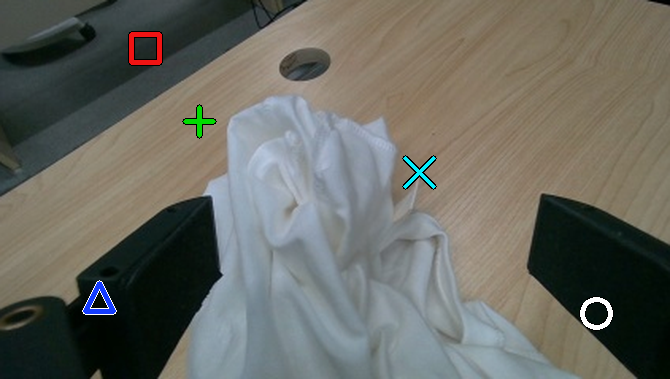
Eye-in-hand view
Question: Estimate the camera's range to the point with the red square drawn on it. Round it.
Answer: 151 cm

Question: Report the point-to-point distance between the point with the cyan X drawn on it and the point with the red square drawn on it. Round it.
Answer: 167 cm

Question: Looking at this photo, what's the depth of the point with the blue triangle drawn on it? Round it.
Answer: 6 cm

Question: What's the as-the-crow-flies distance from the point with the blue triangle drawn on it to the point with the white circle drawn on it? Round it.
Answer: 10 cm

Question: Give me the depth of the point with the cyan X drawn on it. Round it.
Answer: 24 cm

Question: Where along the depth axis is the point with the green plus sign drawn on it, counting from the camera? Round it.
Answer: 30 cm

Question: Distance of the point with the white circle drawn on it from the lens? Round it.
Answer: 7 cm

